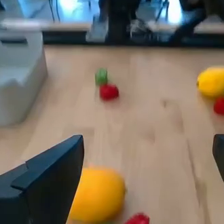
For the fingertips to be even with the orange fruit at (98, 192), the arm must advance 7.6 cm.
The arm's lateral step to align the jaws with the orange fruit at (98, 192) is 3.9 cm to the left.
